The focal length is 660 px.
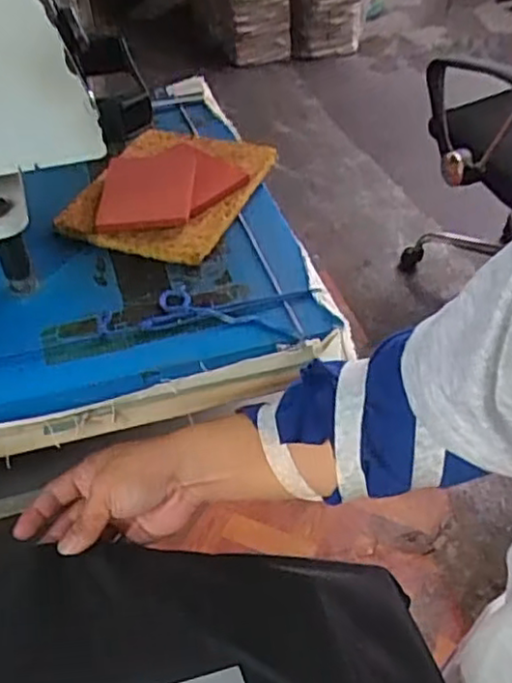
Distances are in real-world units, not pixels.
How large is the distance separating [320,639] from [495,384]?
22.0cm

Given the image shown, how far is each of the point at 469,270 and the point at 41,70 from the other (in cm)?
213.9

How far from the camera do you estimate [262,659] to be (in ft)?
1.397

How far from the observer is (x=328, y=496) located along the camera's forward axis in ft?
1.453

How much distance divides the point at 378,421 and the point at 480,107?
5.782 ft

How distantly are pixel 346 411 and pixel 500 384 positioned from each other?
0.099 meters

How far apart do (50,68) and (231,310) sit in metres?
0.192

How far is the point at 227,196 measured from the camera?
599 millimetres

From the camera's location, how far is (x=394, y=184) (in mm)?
2691

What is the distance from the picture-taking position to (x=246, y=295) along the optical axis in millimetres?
518

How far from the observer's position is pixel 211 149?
66.1 centimetres

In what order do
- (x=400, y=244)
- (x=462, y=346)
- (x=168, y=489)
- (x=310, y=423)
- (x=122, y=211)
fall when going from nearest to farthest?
(x=462, y=346)
(x=310, y=423)
(x=168, y=489)
(x=122, y=211)
(x=400, y=244)

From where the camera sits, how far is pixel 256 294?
0.518 m

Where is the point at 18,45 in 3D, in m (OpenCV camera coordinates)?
(-0.143, -0.173, 0.429)

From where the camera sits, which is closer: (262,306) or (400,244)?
(262,306)

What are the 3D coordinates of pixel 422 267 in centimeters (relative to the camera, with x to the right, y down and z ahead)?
(56.5, -23.8, 235.3)

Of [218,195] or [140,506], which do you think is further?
[218,195]

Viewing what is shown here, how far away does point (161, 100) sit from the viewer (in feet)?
2.480

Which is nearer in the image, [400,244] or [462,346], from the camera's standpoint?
[462,346]

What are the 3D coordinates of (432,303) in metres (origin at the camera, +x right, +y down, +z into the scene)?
(0.564, -0.108, 2.196)

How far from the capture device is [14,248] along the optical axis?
50.5cm

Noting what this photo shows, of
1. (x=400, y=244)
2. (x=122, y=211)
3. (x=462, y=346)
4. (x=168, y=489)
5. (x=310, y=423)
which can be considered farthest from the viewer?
(x=400, y=244)

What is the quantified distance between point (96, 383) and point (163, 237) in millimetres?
153
